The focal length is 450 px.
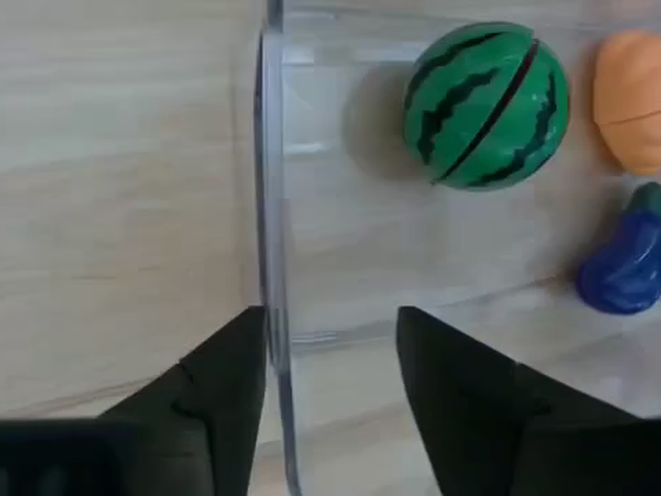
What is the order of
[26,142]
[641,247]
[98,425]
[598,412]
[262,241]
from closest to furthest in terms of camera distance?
[98,425] < [598,412] < [26,142] < [262,241] < [641,247]

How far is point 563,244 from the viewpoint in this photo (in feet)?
0.825

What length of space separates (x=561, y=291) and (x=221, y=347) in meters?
0.231

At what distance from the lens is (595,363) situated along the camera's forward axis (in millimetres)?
278

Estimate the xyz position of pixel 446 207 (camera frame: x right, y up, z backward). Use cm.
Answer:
(5.6, 2.0, -22.1)

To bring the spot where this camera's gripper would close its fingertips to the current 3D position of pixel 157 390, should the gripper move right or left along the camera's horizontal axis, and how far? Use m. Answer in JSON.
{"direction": "left", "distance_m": 0.027}

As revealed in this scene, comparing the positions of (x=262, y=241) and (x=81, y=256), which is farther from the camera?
(x=262, y=241)

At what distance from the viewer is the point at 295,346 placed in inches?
8.15

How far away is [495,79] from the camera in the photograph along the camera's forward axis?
0.522ft

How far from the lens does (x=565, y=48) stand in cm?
22.8

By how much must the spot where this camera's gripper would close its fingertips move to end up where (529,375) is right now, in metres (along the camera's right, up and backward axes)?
(0.030, 0.000, 0.037)

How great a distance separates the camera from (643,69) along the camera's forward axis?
21.3cm

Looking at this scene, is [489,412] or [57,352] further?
[57,352]

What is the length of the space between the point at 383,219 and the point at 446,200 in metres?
0.034

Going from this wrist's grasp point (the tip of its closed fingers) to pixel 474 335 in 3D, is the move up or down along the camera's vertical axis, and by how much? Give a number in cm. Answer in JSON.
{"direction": "down", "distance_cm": 2.6}

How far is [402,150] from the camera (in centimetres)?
20.8

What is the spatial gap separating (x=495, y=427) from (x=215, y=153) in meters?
0.148

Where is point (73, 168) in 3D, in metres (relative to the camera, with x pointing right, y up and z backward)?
(-0.097, 0.030, -0.161)

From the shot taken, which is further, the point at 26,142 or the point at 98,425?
the point at 26,142

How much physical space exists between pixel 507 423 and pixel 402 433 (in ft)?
0.625

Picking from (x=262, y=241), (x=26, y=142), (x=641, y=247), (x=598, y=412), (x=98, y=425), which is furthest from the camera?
(x=641, y=247)

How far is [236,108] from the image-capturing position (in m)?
0.178

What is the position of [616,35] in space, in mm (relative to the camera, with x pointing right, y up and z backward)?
(138, 103, -226)

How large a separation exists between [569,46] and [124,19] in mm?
206

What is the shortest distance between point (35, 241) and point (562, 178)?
25.0cm

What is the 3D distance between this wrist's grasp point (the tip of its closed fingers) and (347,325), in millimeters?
106

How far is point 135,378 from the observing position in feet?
0.602
